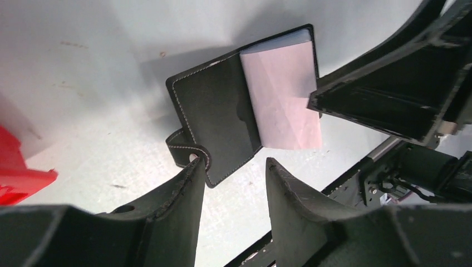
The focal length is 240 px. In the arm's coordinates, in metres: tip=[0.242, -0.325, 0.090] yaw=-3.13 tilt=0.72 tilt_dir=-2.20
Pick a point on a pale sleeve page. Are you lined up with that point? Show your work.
Pale sleeve page: pixel (284, 94)
Spot straight below the gripper: (201, 135)
Error right in the image ≈ 0.069 m
Error up in the image ≈ 0.031 m
Image right, in the arm's axes = (cos(yaw), sin(yaw)) = (cos(-3.13), sin(-3.13)) = (-1.000, -0.012)
Image up, in the arm's axes = (-sin(yaw), cos(yaw)) = (0.012, -1.000)
Move = error right × image right + error up × image up = 0.069 × (-1.000, -0.012) + 0.031 × (0.012, -1.000) = (-0.069, -0.032) m
Goal = tip + move = (0.242, -0.325) + (-0.069, -0.032) = (0.173, -0.357) m
Distance to move = √((-0.069)² + (-0.032)²) = 0.076 m
Lined up (within 0.02 m)? 0.076 ≥ 0.02, so no
